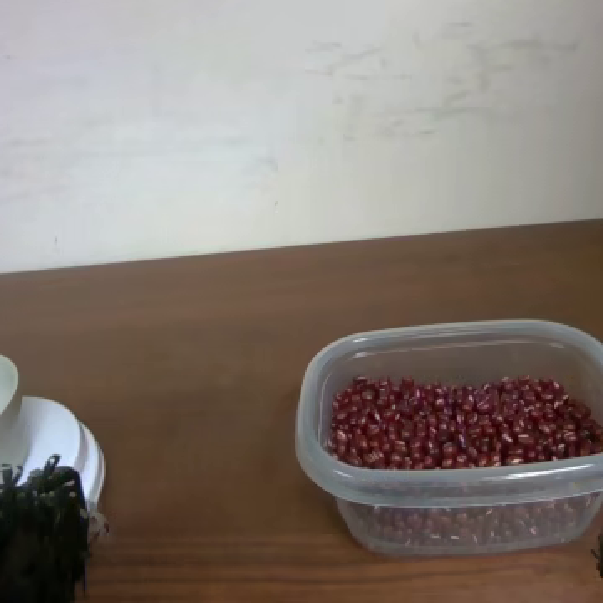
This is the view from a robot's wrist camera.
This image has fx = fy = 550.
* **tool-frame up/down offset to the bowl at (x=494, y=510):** 4.3 inches down
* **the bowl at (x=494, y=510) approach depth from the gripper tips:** 4.2 inches
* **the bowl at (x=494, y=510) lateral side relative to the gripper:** right
